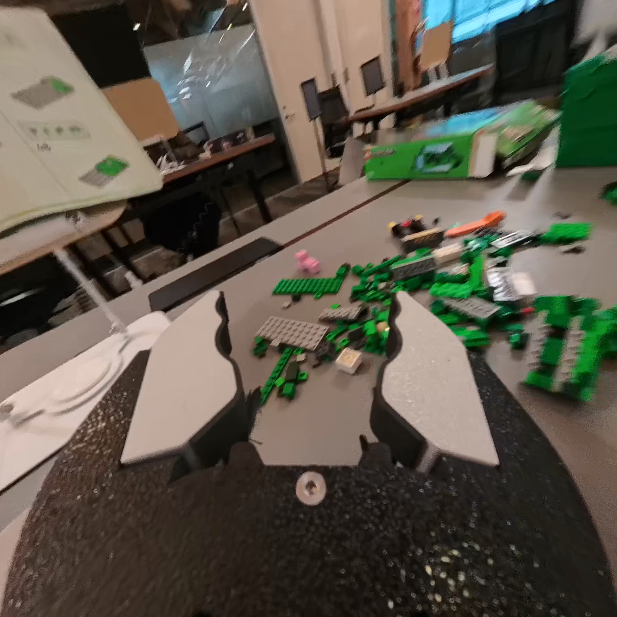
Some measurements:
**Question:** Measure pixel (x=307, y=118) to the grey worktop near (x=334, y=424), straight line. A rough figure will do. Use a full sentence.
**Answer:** A straight line from pixel (x=307, y=118) to the grey worktop near (x=334, y=424) would be 4.6 metres long.

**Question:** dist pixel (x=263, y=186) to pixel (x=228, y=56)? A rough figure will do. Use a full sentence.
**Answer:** From pixel (x=263, y=186) to pixel (x=228, y=56) it is 1.5 metres.

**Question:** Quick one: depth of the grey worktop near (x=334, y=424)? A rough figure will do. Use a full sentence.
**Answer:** The distance from the camera to the grey worktop near (x=334, y=424) is 0.2 metres.

